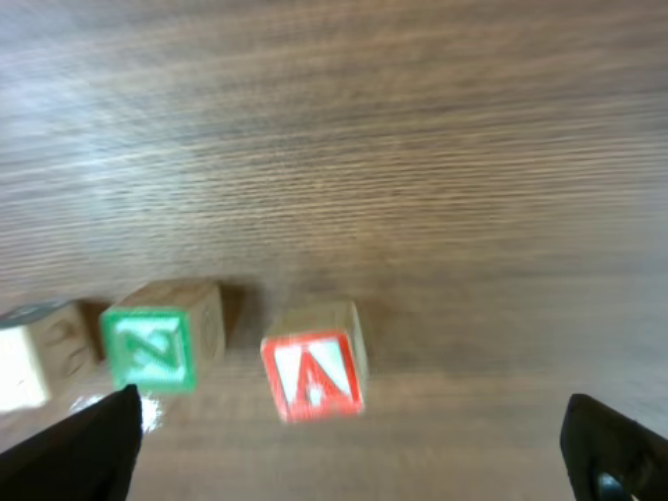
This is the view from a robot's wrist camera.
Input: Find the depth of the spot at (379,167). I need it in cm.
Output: 15.9 centimeters
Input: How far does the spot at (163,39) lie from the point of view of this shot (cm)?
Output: 15.8 centimeters
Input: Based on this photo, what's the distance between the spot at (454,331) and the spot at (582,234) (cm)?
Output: 5.8 centimeters
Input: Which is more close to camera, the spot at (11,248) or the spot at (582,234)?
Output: the spot at (582,234)
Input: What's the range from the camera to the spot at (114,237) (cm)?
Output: 17.8 centimeters
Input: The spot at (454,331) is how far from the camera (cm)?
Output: 17.1 centimeters
